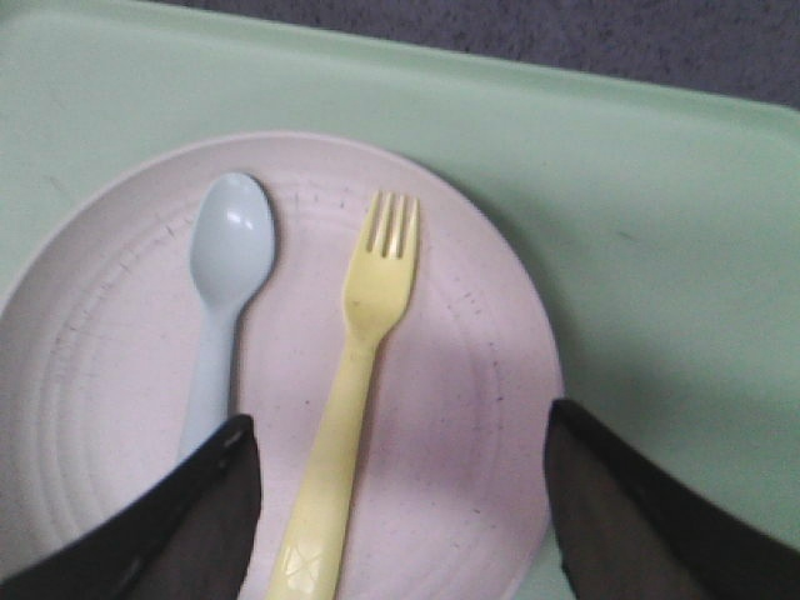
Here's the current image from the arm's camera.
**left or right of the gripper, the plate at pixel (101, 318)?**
left

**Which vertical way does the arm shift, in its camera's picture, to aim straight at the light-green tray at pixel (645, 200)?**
up

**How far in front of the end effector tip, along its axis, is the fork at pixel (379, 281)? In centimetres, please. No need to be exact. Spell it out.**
thirteen centimetres

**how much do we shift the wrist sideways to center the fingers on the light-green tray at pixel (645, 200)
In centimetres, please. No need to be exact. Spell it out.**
right ten centimetres

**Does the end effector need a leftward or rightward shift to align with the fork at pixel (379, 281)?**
left

